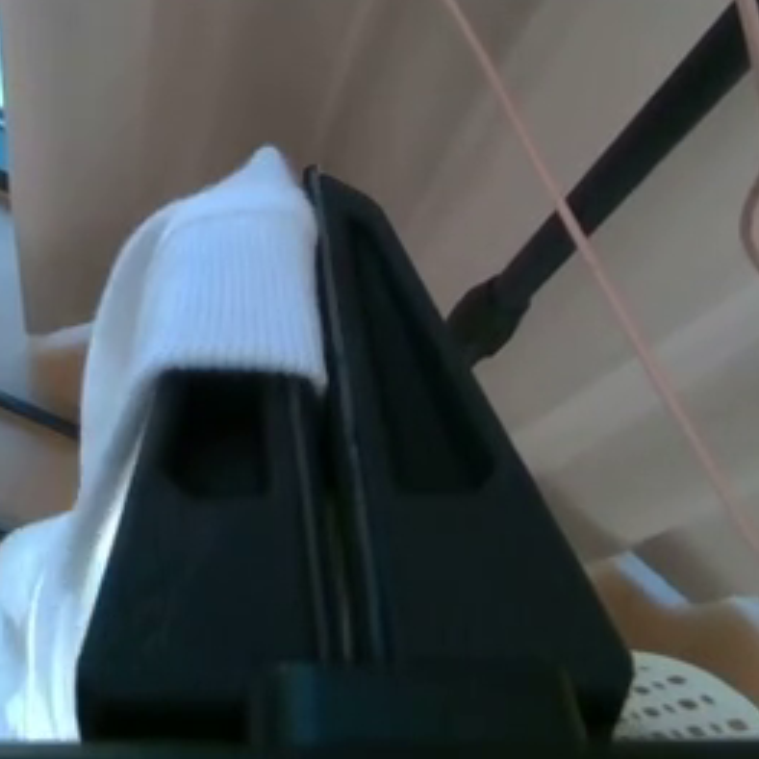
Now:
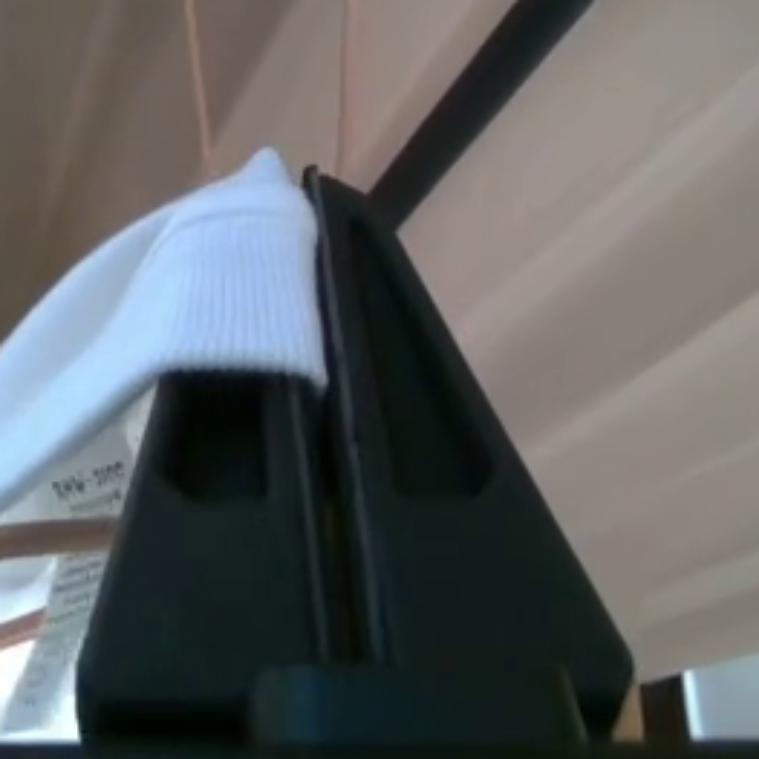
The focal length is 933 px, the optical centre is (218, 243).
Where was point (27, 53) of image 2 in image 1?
out of view
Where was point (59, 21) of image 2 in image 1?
out of view
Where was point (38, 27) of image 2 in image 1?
out of view
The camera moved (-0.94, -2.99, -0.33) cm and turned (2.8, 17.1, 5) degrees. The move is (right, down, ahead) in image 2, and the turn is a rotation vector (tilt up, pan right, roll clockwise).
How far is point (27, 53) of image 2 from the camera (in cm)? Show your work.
Match in image 1: out of view, so can't triangulate
Depth by eye ≈ 67.9 cm
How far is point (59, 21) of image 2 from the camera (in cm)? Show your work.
Match in image 1: out of view, so can't triangulate
Depth by eye ≈ 66.0 cm
